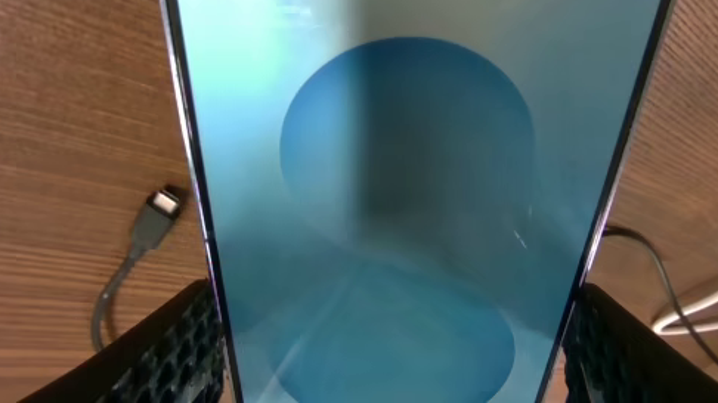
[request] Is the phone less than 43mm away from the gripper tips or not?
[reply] No.
